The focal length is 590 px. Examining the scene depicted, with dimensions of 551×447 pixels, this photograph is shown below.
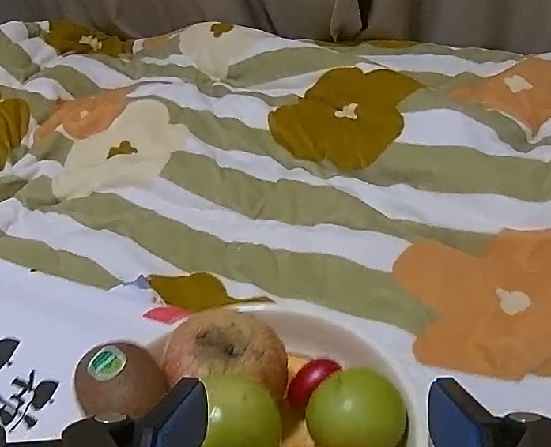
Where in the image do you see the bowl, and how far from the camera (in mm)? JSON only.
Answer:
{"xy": [405, 388], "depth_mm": 304}

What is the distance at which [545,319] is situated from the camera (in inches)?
22.76

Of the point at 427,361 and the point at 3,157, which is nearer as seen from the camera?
the point at 427,361

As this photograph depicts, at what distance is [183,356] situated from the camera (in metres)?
0.307

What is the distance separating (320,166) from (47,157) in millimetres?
542

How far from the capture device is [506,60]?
1133 millimetres

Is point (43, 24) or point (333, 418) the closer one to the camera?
point (333, 418)

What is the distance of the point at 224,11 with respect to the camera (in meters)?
1.398

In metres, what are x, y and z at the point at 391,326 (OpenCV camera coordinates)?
(0.124, 0.110, 0.619)

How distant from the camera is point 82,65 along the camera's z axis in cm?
137.7

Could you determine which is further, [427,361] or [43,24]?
[43,24]

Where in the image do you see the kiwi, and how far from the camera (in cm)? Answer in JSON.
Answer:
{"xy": [117, 377], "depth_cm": 28.7}

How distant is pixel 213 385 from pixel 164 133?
2.733 feet

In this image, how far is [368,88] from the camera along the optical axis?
0.978 m

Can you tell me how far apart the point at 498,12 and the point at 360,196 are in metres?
0.659

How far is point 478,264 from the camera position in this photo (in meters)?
0.674

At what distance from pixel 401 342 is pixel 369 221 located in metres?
0.213

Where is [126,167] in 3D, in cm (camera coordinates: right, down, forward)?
(-25.6, -9.7, 98.7)

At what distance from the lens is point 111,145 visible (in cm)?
106.2
